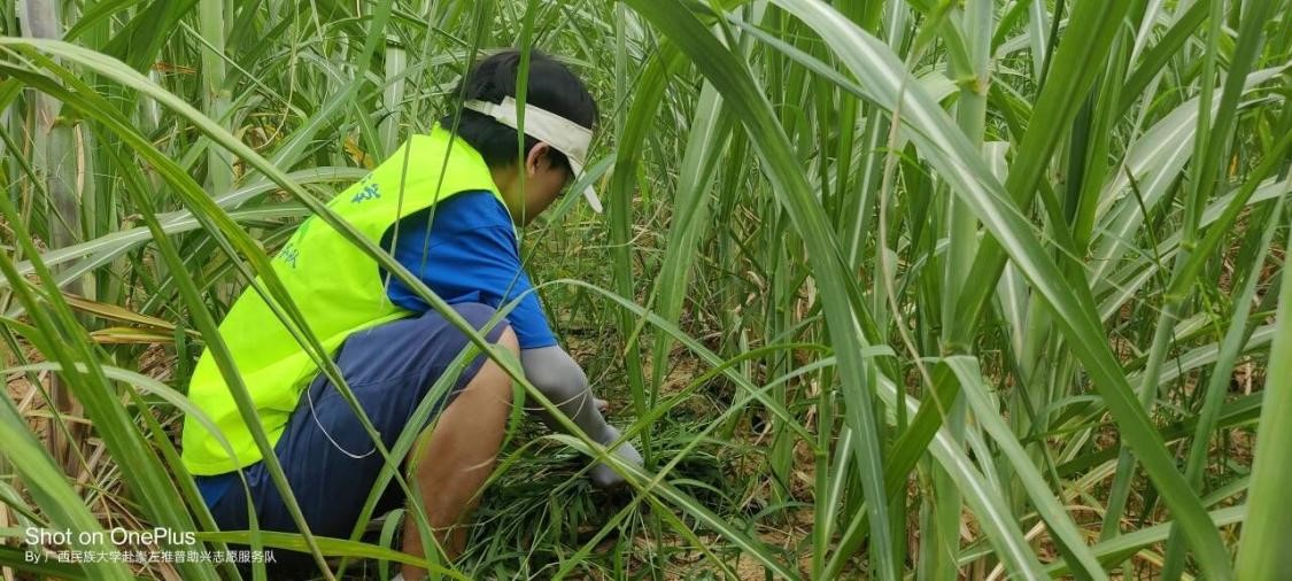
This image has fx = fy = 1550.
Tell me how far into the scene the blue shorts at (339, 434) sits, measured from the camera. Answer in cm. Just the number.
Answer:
210.0
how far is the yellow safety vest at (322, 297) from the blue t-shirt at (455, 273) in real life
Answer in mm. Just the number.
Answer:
184
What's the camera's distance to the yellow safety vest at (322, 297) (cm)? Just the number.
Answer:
212.3
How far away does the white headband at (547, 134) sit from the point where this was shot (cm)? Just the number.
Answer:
221.0
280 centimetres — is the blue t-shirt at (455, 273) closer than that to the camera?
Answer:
yes
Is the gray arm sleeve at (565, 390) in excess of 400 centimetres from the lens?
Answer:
no
